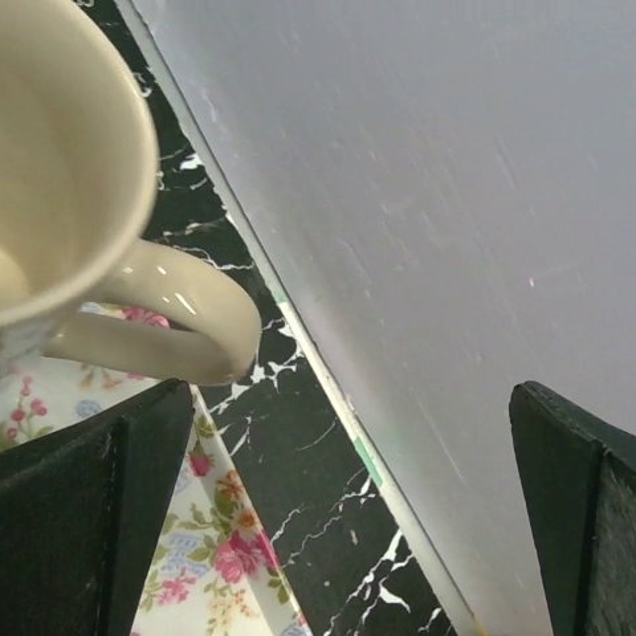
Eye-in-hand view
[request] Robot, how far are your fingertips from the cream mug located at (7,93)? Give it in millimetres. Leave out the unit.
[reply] 119
